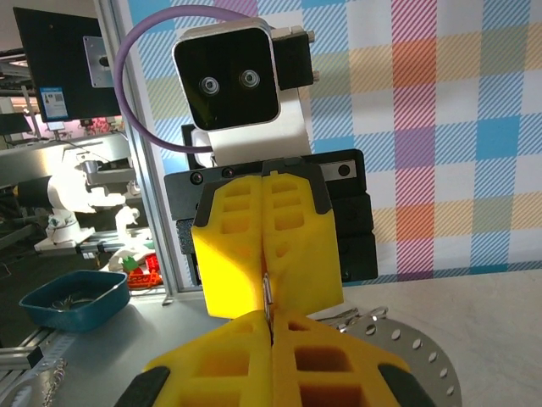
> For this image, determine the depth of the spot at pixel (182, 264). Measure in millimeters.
Approx. 821 mm
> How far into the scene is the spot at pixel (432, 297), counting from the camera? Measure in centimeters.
Approx. 69.0 cm
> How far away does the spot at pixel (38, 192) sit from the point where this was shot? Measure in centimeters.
Approx. 97.7 cm
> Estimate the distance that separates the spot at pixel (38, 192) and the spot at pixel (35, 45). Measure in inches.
Approx. 17.7 in
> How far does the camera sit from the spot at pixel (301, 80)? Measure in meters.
Approx. 0.150 m
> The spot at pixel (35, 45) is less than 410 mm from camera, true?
No
